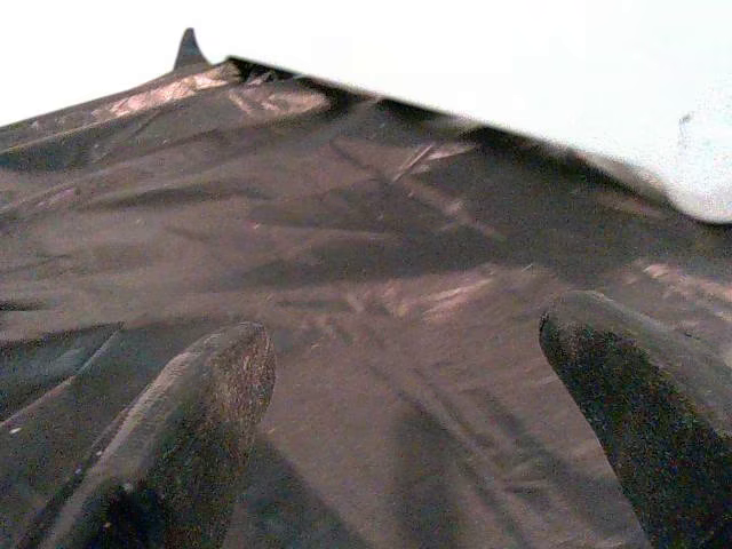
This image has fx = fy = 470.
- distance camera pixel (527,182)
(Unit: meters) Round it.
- Estimated at 0.29 meters.
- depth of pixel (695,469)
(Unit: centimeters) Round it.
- Roughly 6 centimeters.
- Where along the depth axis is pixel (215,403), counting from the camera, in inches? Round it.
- Estimated at 3 inches.
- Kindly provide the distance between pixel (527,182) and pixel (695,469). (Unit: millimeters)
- approx 247 millimeters
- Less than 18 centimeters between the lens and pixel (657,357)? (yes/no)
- Yes
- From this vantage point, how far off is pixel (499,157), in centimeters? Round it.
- Roughly 31 centimeters.
